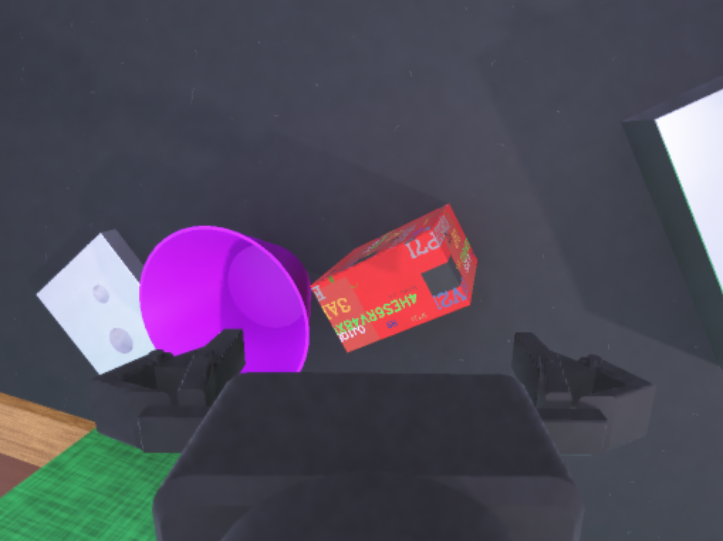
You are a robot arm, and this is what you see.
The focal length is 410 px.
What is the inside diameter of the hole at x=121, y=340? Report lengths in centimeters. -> 2.5
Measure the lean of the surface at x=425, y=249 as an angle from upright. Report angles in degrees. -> 90
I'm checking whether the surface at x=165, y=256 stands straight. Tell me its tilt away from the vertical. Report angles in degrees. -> 24
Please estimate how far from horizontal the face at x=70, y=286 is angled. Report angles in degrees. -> 0
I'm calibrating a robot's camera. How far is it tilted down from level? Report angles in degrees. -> 63
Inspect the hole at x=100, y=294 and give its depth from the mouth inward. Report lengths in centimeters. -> 0.5
